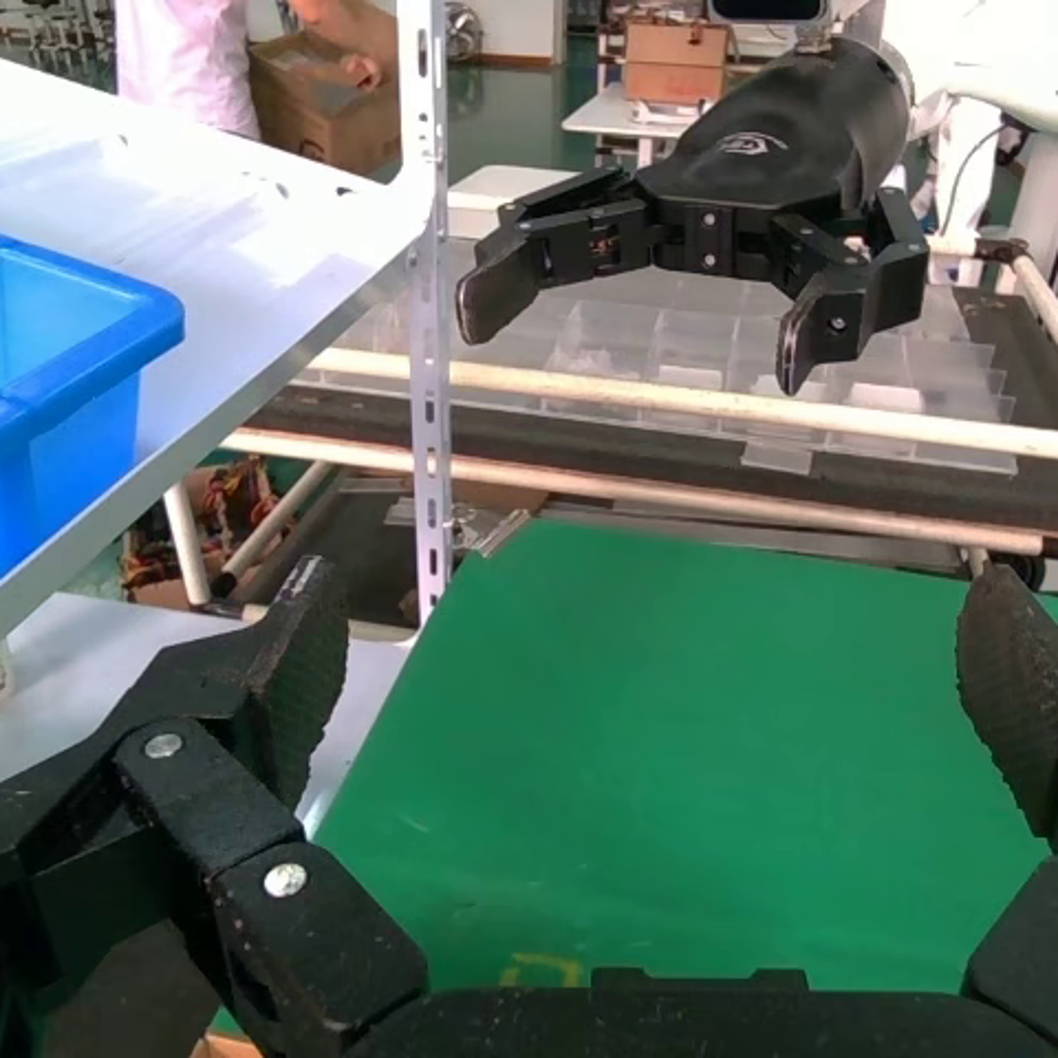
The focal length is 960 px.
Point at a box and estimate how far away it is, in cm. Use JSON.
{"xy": [671, 54], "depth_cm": 317.3}
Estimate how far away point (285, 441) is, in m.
1.006
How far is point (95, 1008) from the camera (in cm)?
51.3
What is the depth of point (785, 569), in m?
0.780
